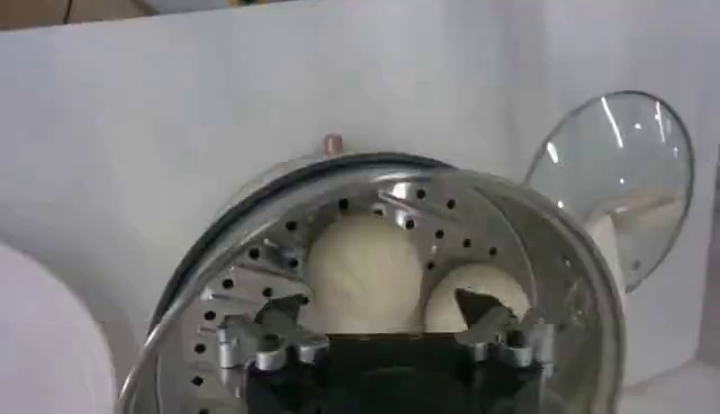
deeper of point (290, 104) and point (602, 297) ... point (290, 104)
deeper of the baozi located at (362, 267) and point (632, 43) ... point (632, 43)
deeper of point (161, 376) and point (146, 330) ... point (146, 330)
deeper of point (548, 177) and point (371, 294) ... point (548, 177)
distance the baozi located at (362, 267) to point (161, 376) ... 5.5 in
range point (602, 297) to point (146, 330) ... 15.3 in
